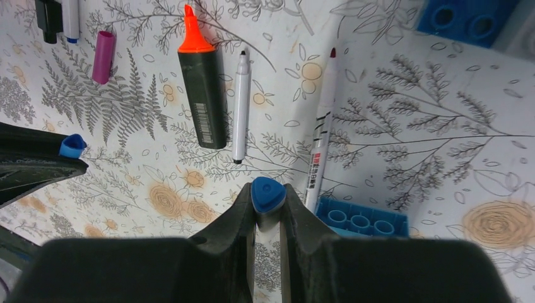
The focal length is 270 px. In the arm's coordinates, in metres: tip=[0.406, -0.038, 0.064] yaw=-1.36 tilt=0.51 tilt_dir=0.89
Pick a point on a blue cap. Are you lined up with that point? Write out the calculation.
Blue cap: pixel (268, 190)
Spot straight below the gripper: (297, 143)
Gap right in the picture ≈ 0.009 m (measured parallel to the ground, though from here the point appears left of the landing spot)
Gap up in the picture ≈ 0.017 m (measured parallel to the ground, though from here the point appears below the landing spot)
Picture right, in the arm's axes = (cos(yaw), sin(yaw)) = (cos(-1.36), sin(-1.36)) = (0.209, -0.978)
Picture up, in the arm's axes = (-sin(yaw), cos(yaw)) = (0.978, 0.209)
Move = gap right × picture right + gap up × picture up = 0.009 × (0.209, -0.978) + 0.017 × (0.978, 0.209) = (0.019, -0.005) m
Goal = tip + move = (0.406, -0.038) + (0.019, -0.005) = (0.425, -0.043) m
Distance to move = √(0.019² + (-0.005)²) = 0.01965 m
Lined up (within 0.02 m)? 0.01965 < 0.02, so yes
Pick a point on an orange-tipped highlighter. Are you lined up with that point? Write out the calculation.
Orange-tipped highlighter: pixel (197, 57)
Spot straight below the gripper: (297, 143)
Gap right in the picture ≈ -0.064 m
Gap up in the picture ≈ 0.060 m
Picture right, in the arm's axes = (cos(yaw), sin(yaw)) = (cos(-1.36), sin(-1.36)) = (0.209, -0.978)
Picture up, in the arm's axes = (-sin(yaw), cos(yaw)) = (0.978, 0.209)
Move = gap right × picture right + gap up × picture up = -0.064 × (0.209, -0.978) + 0.060 × (0.978, 0.209) = (0.045, 0.075) m
Goal = tip + move = (0.406, -0.038) + (0.045, 0.075) = (0.451, 0.037) m
Distance to move = √(0.045² + 0.075²) = 0.087 m
Lined up (within 0.02 m)? 0.087 ≥ 0.02, so no
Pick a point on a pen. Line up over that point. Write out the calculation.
Pen: pixel (242, 74)
Spot straight below the gripper: (297, 143)
Gap right in the picture ≈ -0.038 m
Gap up in the picture ≈ 0.048 m
Picture right, in the arm's axes = (cos(yaw), sin(yaw)) = (cos(-1.36), sin(-1.36)) = (0.209, -0.978)
Picture up, in the arm's axes = (-sin(yaw), cos(yaw)) = (0.978, 0.209)
Move = gap right × picture right + gap up × picture up = -0.038 × (0.209, -0.978) + 0.048 × (0.978, 0.209) = (0.039, 0.047) m
Goal = tip + move = (0.406, -0.038) + (0.039, 0.047) = (0.445, 0.009) m
Distance to move = √(0.039² + 0.047²) = 0.061 m
Lined up before moving (within 0.02 m)? 0.061 ≥ 0.02, so no
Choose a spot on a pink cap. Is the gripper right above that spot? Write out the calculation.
Pink cap: pixel (105, 38)
Spot straight below the gripper: (297, 143)
Gap right in the picture ≈ -0.151 m
Gap up in the picture ≈ 0.069 m
Picture right, in the arm's axes = (cos(yaw), sin(yaw)) = (cos(-1.36), sin(-1.36)) = (0.209, -0.978)
Picture up, in the arm's axes = (-sin(yaw), cos(yaw)) = (0.978, 0.209)
Move = gap right × picture right + gap up × picture up = -0.151 × (0.209, -0.978) + 0.069 × (0.978, 0.209) = (0.036, 0.162) m
Goal = tip + move = (0.406, -0.038) + (0.036, 0.162) = (0.442, 0.124) m
Distance to move = √(0.036² + 0.162²) = 0.166 m
Lined up (within 0.02 m)? 0.166 ≥ 0.02, so no
